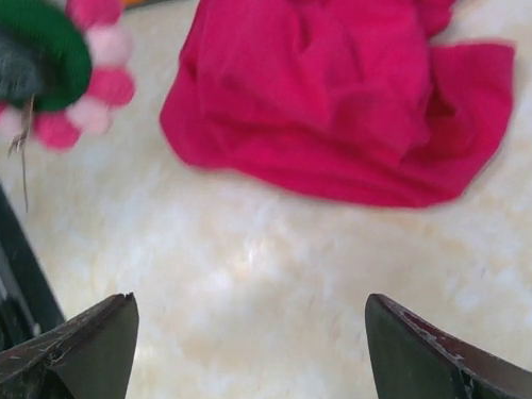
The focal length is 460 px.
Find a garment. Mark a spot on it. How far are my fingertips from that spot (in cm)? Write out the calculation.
Where the fingertips would meet: at (247, 305), depth ≈ 14.9 cm
Garment: at (320, 102), depth ≈ 27.6 cm
Ahead = object depth − fingertip depth = 27.6 − 14.9 = 12.7 cm
Right of the fingertips ≈ 4.0 cm
Down from the fingertips ≈ -10.4 cm
Distance = √(ahead² + right² + down²) = √(12.7² + 4.0² + (-10.4)²) = 16.9 cm
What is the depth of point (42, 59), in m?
0.143
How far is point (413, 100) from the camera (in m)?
0.267
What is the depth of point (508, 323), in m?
0.273
